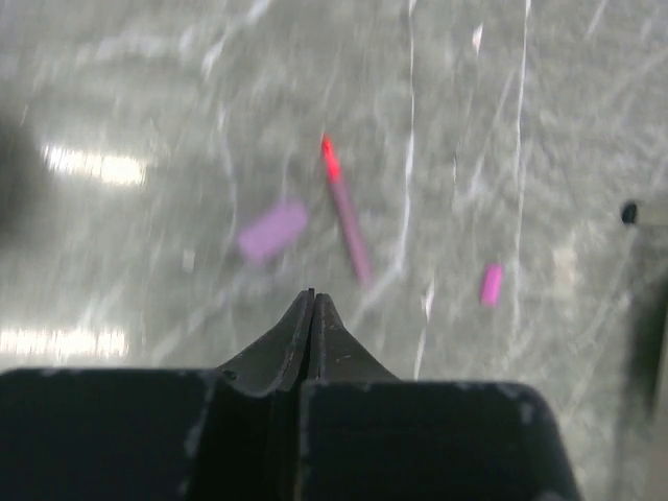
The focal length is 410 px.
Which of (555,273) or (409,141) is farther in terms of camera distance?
(555,273)

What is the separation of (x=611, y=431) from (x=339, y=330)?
1.523ft

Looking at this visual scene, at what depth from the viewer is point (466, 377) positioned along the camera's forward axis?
341 mm

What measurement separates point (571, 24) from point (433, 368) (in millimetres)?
296

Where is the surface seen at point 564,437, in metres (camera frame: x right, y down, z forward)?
(0.229, 0.183, 0.400)

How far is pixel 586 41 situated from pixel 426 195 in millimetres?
193

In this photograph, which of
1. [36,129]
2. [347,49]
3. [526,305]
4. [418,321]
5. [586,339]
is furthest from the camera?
[586,339]

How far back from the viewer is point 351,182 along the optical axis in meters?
0.277

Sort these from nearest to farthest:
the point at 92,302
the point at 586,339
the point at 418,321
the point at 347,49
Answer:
the point at 92,302, the point at 347,49, the point at 418,321, the point at 586,339

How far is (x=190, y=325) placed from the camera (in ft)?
0.832

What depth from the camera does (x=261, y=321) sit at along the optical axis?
27.0cm

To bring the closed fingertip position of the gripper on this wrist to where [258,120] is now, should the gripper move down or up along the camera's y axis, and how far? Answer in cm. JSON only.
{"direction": "up", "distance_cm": 9.9}

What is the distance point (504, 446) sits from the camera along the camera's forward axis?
1.19 inches

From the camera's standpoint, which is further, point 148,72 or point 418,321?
point 418,321

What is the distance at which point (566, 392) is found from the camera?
1.278 ft

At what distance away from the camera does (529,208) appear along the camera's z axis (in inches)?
13.25

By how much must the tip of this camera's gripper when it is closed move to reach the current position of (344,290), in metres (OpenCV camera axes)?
(0.015, 0.009, 0.139)

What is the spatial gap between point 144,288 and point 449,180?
0.221 metres

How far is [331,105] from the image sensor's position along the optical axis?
0.264 m

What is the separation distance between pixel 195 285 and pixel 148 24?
0.149 metres

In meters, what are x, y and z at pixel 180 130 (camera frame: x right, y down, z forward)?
(-0.088, -0.070, 0.234)

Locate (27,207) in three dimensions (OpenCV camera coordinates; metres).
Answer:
(-0.161, -0.024, 0.214)

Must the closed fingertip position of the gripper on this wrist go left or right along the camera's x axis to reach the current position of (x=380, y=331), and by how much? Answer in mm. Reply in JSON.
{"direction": "right", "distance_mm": 41}

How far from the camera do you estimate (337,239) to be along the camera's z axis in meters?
0.280

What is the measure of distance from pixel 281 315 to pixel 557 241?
9.84 inches

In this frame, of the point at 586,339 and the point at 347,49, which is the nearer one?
the point at 347,49

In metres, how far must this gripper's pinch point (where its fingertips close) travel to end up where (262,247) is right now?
0.121
